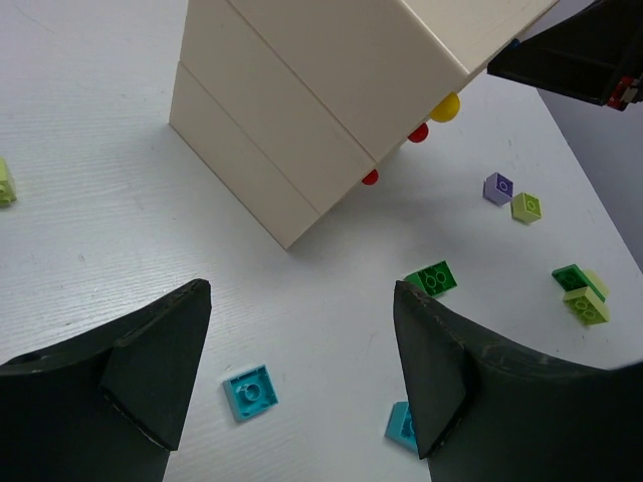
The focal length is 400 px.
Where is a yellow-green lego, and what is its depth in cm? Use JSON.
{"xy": [525, 205], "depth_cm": 54.8}
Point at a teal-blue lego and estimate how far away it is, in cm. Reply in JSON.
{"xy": [251, 394], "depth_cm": 31.3}
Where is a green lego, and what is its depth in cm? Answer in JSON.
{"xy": [436, 280], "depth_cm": 42.3}
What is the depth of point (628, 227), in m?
0.69
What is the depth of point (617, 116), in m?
0.67
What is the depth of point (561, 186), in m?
0.64
